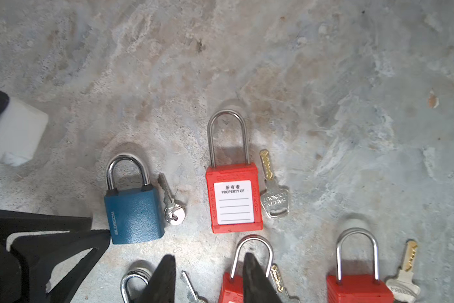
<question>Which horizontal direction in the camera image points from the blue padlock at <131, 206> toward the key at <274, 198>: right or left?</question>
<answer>Right</answer>
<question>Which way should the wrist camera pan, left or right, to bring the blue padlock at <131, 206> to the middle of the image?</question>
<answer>Left</answer>
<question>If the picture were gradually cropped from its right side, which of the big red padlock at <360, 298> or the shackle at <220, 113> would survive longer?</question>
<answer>The shackle</answer>
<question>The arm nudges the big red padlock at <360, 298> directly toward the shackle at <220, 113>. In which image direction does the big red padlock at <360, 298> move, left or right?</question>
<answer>Left</answer>
